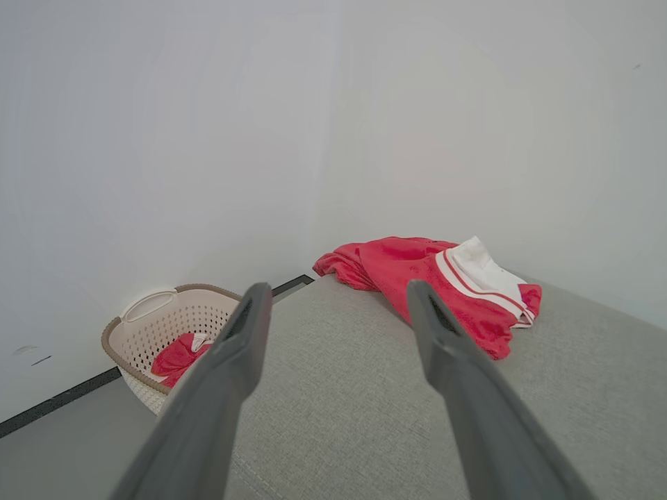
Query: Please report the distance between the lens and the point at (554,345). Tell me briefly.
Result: Around 33.2 centimeters.
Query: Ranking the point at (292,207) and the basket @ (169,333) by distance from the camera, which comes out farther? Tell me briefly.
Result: Looks like the point at (292,207).
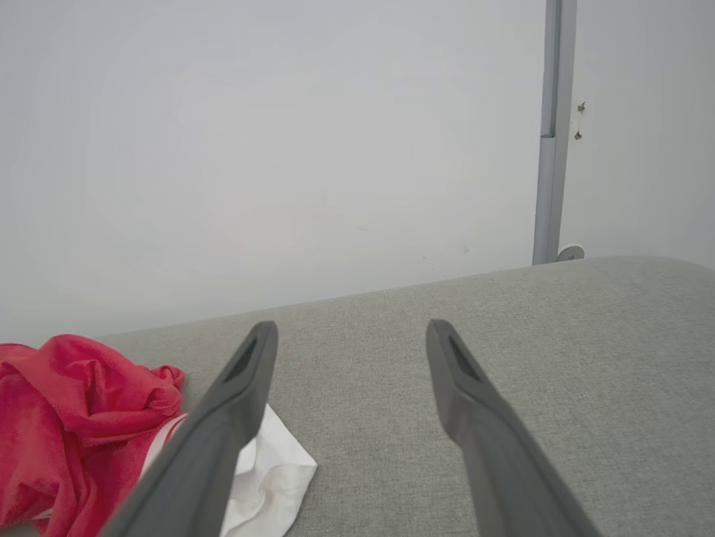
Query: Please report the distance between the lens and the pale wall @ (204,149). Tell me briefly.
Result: Around 47.5 centimeters.
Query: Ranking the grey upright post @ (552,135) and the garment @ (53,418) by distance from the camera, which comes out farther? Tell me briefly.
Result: Looks like the grey upright post.
